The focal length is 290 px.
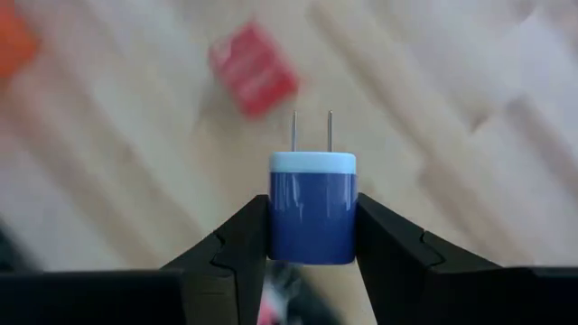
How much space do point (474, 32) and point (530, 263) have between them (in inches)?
7.41

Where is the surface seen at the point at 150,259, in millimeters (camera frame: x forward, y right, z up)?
(253, -120, -84)

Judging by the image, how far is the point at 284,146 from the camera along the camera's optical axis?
238 mm

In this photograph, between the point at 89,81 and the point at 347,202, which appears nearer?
the point at 347,202

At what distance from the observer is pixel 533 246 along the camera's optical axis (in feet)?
0.774

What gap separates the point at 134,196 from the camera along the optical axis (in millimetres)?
250

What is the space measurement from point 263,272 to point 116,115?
21.9cm

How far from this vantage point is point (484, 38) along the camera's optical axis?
22.6 centimetres

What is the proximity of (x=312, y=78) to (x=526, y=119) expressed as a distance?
0.172 meters

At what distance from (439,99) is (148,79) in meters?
0.237

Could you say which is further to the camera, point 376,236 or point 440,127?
point 440,127

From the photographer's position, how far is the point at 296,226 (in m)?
0.094

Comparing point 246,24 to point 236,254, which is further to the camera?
point 246,24

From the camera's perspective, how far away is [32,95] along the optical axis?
0.250 meters

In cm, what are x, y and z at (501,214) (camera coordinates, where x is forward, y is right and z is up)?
(23.6, 17.2, -4.2)

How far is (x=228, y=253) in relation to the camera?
6.6 cm

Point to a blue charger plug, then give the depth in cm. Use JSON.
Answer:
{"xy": [312, 212], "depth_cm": 9.4}

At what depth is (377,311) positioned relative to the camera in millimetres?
82

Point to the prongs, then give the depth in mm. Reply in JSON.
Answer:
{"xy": [330, 133], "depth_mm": 234}
